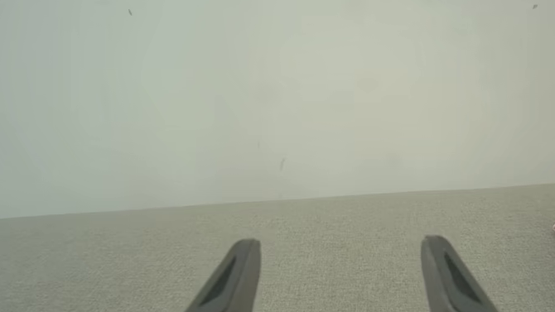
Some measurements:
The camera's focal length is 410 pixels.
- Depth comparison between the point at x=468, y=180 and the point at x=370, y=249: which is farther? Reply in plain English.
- The point at x=468, y=180, it's more distant.
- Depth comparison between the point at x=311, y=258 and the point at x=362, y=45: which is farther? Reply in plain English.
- The point at x=362, y=45, it's more distant.
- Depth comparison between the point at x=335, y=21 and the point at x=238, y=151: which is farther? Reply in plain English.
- The point at x=238, y=151, it's more distant.
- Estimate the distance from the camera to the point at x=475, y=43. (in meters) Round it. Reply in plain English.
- Estimated at 0.51 m.
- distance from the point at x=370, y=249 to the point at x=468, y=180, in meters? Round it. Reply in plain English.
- Around 0.32 m.
